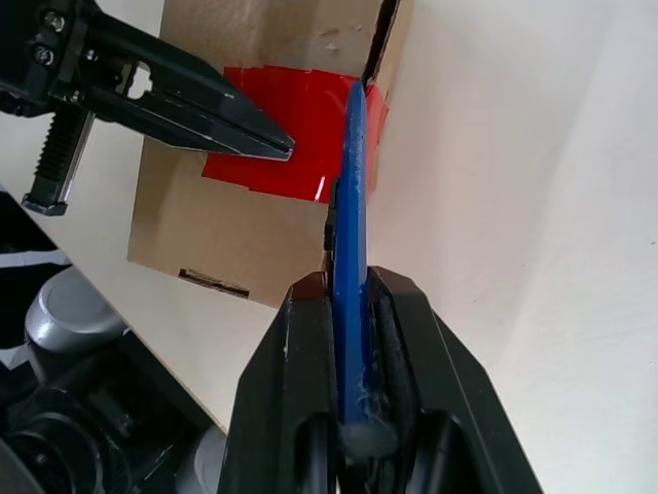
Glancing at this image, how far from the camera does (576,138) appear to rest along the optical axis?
0.644 ft

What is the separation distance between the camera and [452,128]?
0.683 ft

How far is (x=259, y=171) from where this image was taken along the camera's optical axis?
14.9 centimetres

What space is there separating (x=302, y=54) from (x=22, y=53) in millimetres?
83

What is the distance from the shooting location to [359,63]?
138 mm

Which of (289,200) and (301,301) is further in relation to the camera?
(289,200)

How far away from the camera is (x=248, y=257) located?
155 mm

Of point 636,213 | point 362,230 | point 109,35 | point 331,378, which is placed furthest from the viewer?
point 636,213

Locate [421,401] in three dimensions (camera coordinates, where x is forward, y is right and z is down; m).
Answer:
(0.057, 0.015, 0.022)

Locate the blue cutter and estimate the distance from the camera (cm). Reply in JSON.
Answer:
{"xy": [353, 185], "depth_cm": 9.5}

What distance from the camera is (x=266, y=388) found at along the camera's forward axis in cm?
6.0

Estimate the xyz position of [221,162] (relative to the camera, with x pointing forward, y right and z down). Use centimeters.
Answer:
(15.2, -3.6, -3.2)

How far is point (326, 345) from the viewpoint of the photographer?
0.065 meters

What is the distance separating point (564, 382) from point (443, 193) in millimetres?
115

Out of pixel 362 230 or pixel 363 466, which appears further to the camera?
pixel 362 230

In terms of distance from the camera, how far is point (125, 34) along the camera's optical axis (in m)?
0.124

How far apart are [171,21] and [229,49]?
0.088 feet

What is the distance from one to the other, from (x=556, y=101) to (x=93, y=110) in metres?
0.203
